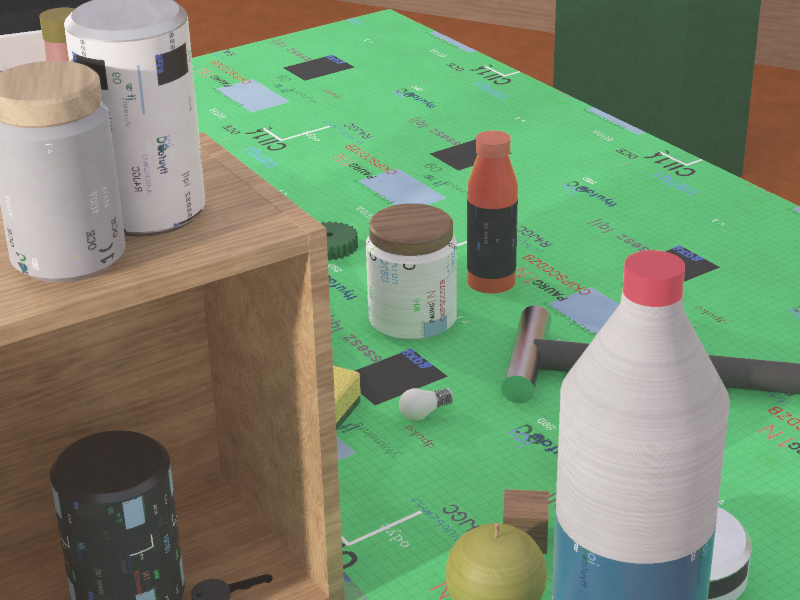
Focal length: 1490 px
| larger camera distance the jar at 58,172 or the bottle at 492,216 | The bottle. |
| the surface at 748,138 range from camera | 343cm. |
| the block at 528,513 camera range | 102cm. |
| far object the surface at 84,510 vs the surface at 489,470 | The surface at 489,470. |
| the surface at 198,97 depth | 174cm. |
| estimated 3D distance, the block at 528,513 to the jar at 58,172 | 43cm. |
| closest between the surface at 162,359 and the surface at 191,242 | The surface at 191,242. |
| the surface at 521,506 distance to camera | 103cm. |
